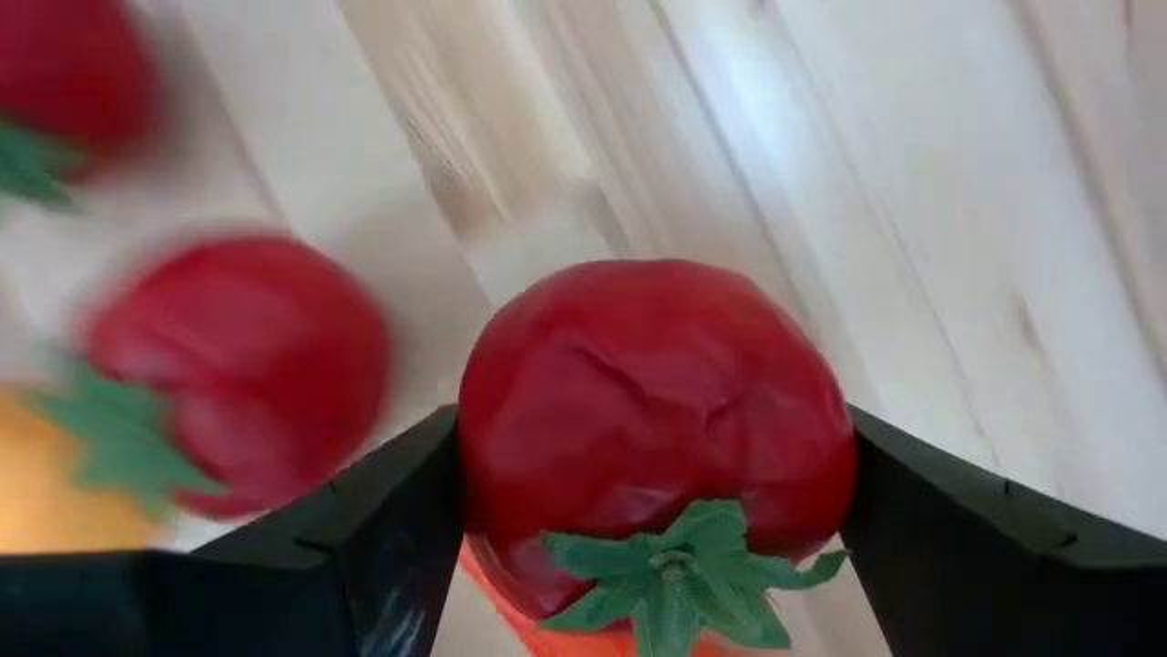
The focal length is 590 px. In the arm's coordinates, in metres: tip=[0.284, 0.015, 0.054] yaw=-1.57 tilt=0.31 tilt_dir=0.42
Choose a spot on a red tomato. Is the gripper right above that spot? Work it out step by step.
Red tomato: at (659, 429)
Going straight down, the gripper lands at: (650, 434)
Error right in the image ≈ 0.002 m
Error up in the image ≈ 0.008 m
Image right, in the arm's axes = (cos(yaw), sin(yaw)) = (cos(-1.57), sin(-1.57)) = (0.001, -1.000)
Image up, in the arm's axes = (-sin(yaw), cos(yaw)) = (1.000, 0.001)
Move = error right × image right + error up × image up = 0.002 × (0.001, -1.000) + 0.008 × (1.000, 0.001) = (0.008, -0.002) m
New position = tip + move = (0.284, 0.015) + (0.008, -0.002) = (0.292, 0.013) m
Length of the move = √(0.008² + (-0.002)²) = 0.008 m
Lined up (within 0.02 m)? 0.008 < 0.02, so yes
